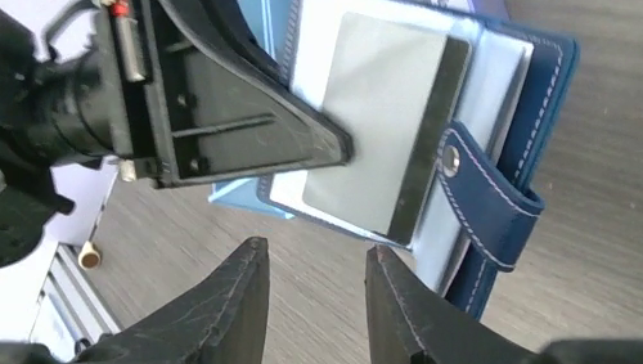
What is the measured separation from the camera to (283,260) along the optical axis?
1.481 feet

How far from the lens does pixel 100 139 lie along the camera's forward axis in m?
0.28

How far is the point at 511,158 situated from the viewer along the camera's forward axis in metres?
0.19

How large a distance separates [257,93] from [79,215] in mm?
605

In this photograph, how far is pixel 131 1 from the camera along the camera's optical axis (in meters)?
0.24

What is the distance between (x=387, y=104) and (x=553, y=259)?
148mm

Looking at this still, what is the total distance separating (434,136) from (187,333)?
154 mm

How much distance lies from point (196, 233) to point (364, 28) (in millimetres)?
373

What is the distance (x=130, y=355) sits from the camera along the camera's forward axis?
7.1cm

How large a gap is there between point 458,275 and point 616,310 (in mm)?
121

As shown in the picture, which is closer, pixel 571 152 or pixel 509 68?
pixel 509 68

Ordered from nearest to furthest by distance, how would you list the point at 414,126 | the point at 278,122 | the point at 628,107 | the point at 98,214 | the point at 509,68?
the point at 509,68 → the point at 414,126 → the point at 278,122 → the point at 628,107 → the point at 98,214

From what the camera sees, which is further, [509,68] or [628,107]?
[628,107]

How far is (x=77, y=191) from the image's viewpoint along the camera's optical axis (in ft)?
2.45

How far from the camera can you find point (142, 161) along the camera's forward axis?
0.824 feet

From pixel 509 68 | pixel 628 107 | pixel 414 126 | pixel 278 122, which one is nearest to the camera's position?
pixel 509 68

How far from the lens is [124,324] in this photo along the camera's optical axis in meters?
0.60

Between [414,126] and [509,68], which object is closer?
[509,68]

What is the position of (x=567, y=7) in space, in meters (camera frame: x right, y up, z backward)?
(0.147, 0.104, -0.329)

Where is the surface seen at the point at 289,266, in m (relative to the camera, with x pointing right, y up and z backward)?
(-0.025, -0.068, -0.443)

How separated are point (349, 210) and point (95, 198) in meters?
0.61

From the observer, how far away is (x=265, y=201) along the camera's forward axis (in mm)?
262

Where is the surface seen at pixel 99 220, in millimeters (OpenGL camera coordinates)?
(-279, -49, -700)
